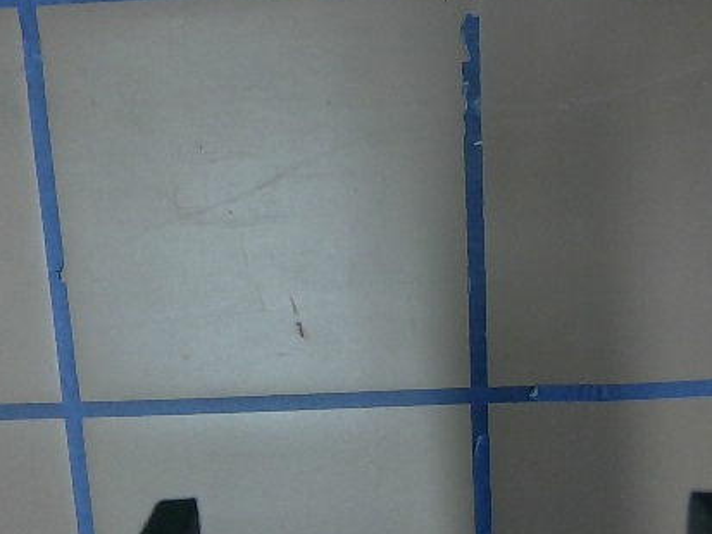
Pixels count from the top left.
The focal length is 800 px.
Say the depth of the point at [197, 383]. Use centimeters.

Looks like 48.0 centimeters.

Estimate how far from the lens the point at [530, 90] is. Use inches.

17.0 inches or so.

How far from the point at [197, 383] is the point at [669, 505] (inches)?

About 11.5 inches apart.

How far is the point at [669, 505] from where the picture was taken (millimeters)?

Around 482 millimeters.

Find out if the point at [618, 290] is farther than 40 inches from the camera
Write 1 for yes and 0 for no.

0

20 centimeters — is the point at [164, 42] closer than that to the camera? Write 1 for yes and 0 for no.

0

